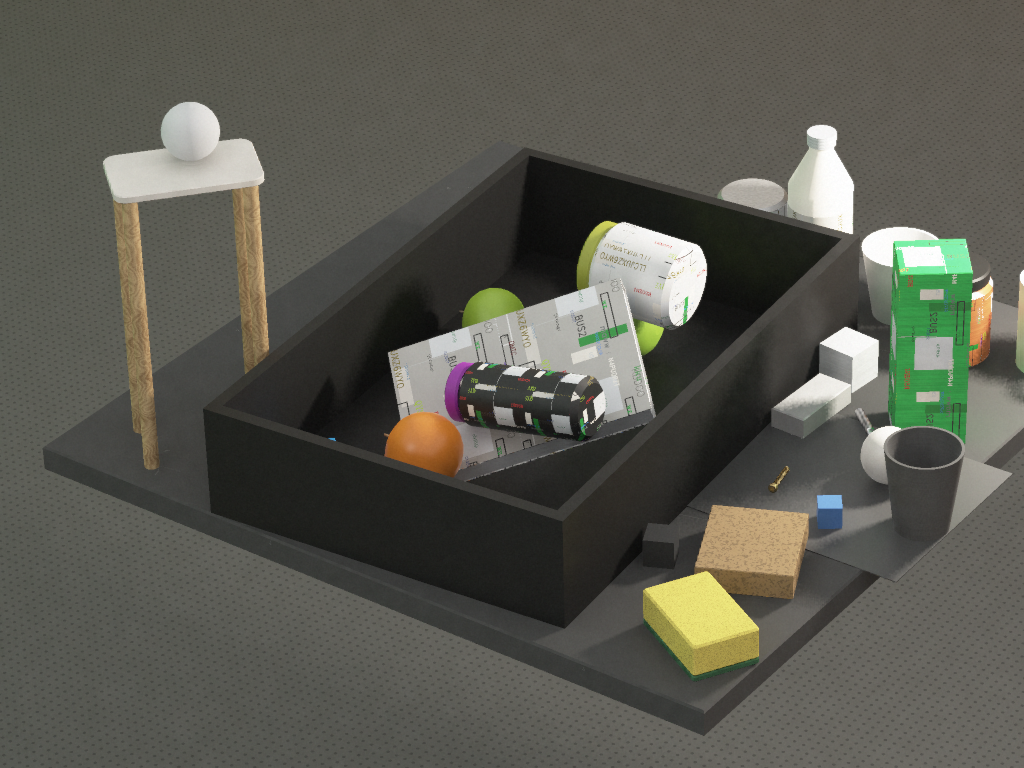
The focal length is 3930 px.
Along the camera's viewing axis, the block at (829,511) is 377 cm out.
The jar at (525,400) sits 376 cm from the camera.
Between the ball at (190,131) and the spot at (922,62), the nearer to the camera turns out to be the ball at (190,131).
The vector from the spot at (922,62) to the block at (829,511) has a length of 282 cm.
